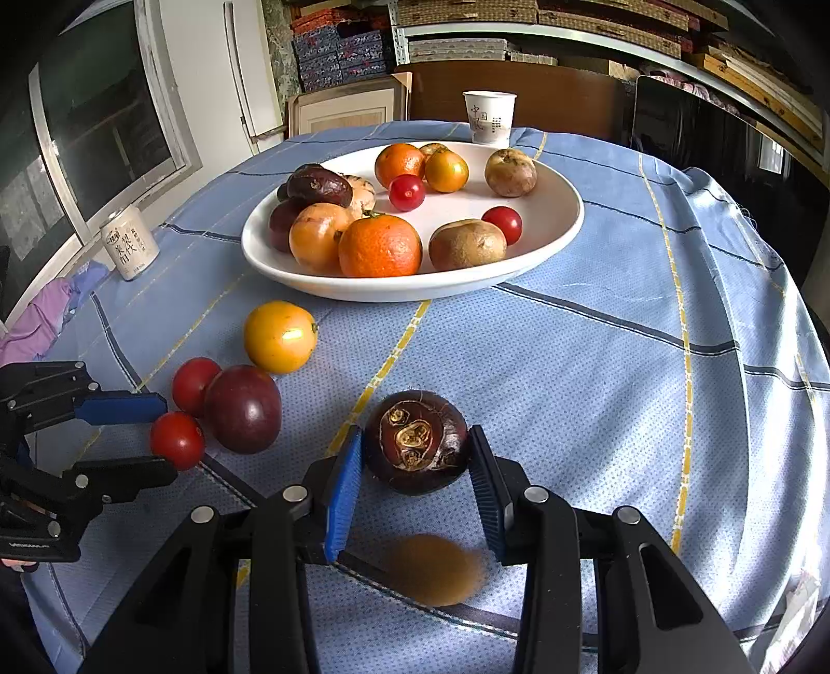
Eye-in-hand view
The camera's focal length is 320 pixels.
<question>Depth relative to the camera, the yellow fruit near (280, 333) vs the tan round fruit near (508, 171): closer or farther?
A. farther
B. closer</question>
<answer>B.</answer>
<question>To put the dark brown fruit near (416, 450) where the white plate near (551, 211) is, should it go right or left in the photo?
A. right
B. left</question>
<answer>A.</answer>
<question>Would the gripper, opening to 1.7 cm, be wide enough for the dark brown fruit near (416, 450)?
A. No
B. Yes</question>
<answer>A.</answer>
